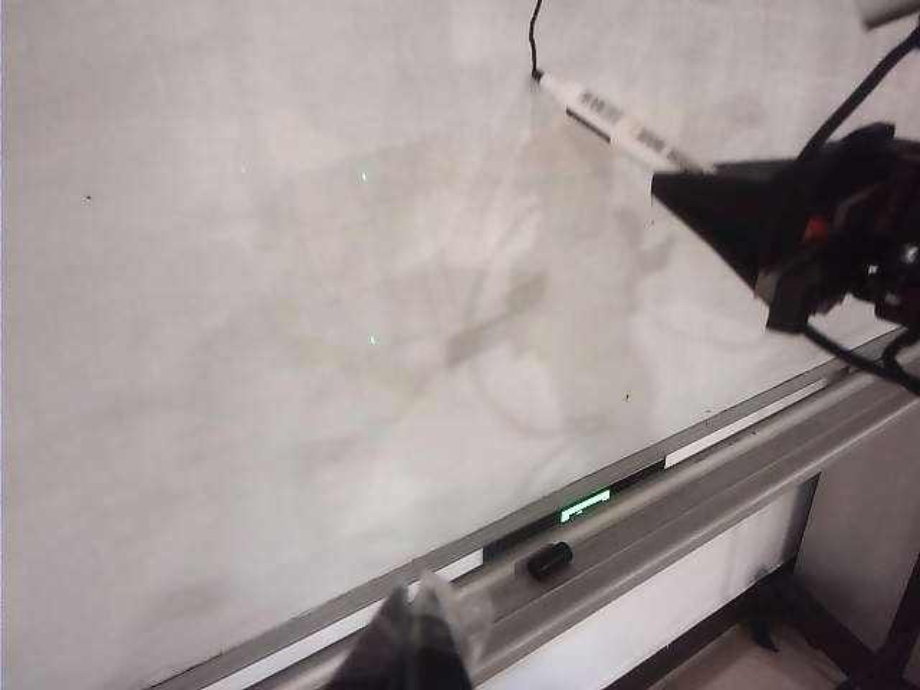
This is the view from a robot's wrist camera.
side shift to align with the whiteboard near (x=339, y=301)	5.8 cm to the left
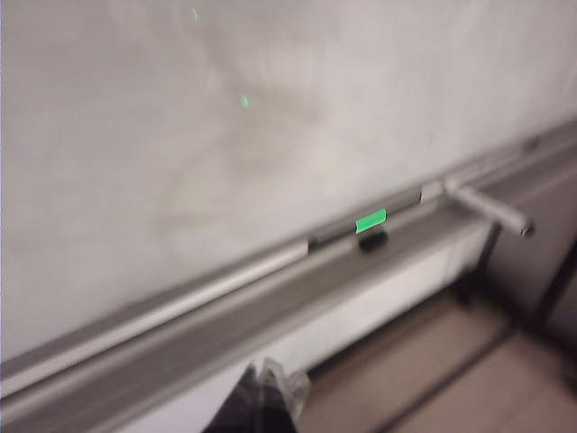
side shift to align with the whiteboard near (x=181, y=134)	7.2 cm to the left
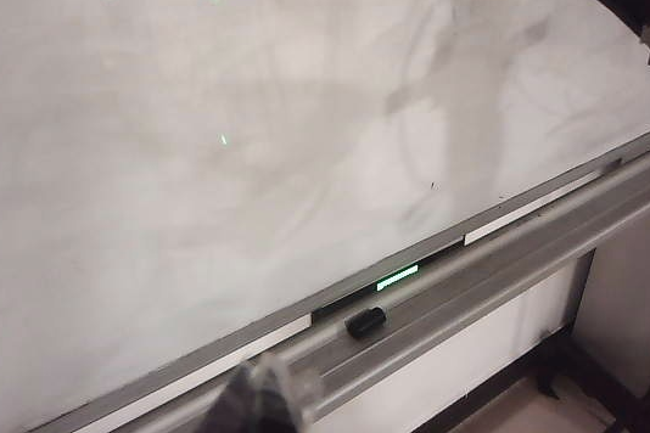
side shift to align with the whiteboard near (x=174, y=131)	6.8 cm to the left
